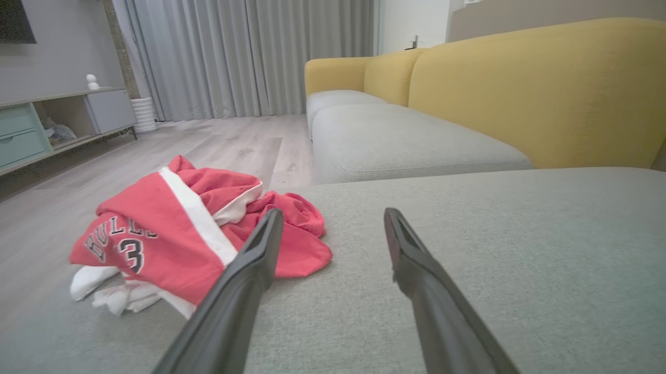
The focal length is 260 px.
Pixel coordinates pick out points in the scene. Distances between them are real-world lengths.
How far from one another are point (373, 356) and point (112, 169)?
2.224 metres

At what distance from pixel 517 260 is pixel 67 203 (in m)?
1.859

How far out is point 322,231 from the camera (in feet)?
0.937

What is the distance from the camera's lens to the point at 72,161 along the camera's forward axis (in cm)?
190.0

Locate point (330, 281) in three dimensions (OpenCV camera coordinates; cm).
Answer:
(-0.3, 7.7, 23.3)

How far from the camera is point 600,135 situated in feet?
1.925

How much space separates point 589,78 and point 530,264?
2.058 ft

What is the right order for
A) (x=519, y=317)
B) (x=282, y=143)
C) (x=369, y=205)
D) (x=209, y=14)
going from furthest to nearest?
1. (x=209, y=14)
2. (x=282, y=143)
3. (x=369, y=205)
4. (x=519, y=317)

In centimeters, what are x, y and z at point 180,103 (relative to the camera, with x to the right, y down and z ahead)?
(-204.6, -126.9, 332.6)

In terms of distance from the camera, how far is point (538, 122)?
27.41 inches

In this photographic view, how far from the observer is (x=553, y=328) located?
0.605 feet

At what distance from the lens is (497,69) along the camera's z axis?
0.841 metres

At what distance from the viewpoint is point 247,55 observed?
10.481 ft

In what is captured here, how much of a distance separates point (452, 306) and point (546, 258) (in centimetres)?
25.7

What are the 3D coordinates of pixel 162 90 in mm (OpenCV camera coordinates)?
(-2235, -1415, 3225)

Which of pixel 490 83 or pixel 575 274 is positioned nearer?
pixel 575 274

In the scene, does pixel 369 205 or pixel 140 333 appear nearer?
pixel 140 333

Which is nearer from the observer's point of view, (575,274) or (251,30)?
(575,274)

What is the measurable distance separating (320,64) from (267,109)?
3.937ft

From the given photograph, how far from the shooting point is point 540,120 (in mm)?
687

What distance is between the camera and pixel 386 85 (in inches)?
76.29

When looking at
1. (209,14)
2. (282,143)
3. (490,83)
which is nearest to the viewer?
(490,83)

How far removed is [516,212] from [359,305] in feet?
0.811
